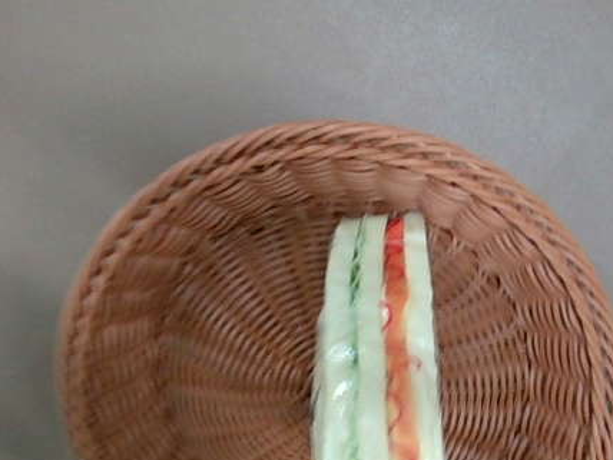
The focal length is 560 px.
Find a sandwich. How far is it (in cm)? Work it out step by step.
Position in the image: (377, 376)
Endpoints: (312, 385), (439, 375)
Apparent size = sqrt((439 - 312)^2 + (385 - 375)^2) = 127 px
Real size ≈ 5.8 cm
Depth = focal length * real size / apparent size = 560 * 5.8 / 127 = 25.6 cm
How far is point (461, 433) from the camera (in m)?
0.334
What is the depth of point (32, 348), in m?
0.353
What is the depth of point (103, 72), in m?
0.299
